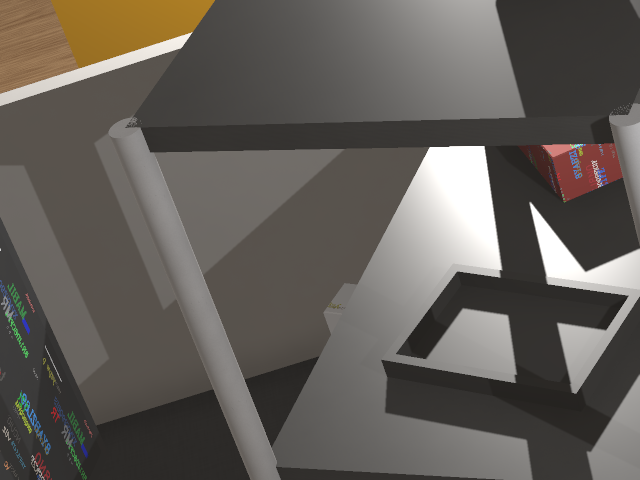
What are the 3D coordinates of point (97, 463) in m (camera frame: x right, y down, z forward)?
(-0.178, 0.178, 1.673)

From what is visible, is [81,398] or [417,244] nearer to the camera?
[417,244]

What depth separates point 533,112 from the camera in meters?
1.07

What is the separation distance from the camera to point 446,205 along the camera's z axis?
58.81 inches

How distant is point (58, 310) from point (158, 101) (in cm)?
64.1

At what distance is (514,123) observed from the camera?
1.07 metres

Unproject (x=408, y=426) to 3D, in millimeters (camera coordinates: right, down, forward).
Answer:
(55, 117, 1313)

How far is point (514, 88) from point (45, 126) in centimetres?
68.7

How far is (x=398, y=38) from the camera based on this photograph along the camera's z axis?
1.17 meters

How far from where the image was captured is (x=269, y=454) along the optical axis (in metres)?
1.31

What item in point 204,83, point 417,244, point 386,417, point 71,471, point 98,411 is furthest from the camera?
point 98,411

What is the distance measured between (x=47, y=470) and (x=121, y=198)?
262 mm

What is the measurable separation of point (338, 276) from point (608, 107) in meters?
0.78

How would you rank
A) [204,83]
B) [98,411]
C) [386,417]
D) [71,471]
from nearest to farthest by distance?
[204,83], [386,417], [71,471], [98,411]

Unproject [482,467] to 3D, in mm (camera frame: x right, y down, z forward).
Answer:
(98, 137, 1264)

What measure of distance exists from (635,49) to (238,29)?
255mm

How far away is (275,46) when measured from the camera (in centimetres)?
120.1

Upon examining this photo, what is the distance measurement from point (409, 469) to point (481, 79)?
11.19 inches

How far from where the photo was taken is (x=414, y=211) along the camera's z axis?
1.50 meters

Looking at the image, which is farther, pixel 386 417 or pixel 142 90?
pixel 142 90

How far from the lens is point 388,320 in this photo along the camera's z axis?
1.41m

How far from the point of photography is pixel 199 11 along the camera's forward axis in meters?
2.72

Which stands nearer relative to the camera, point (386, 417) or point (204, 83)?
point (204, 83)
